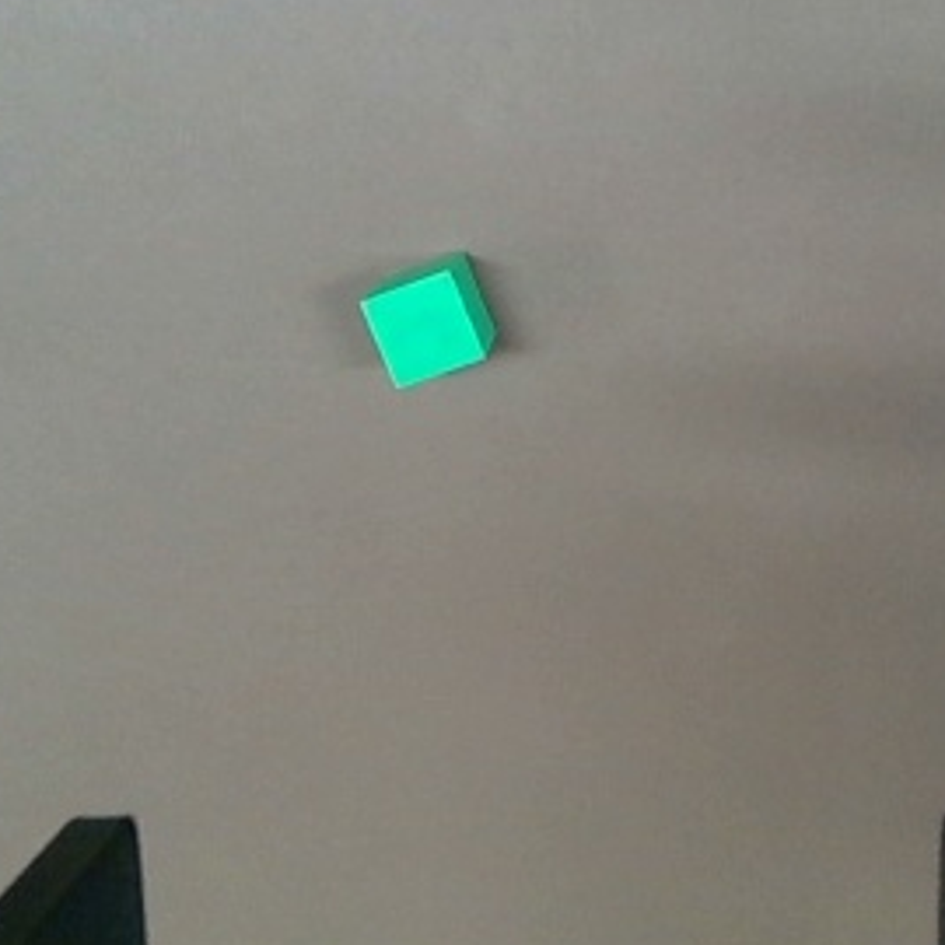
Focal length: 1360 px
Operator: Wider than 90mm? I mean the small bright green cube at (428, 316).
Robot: no
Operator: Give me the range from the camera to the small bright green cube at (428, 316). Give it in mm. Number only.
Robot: 474
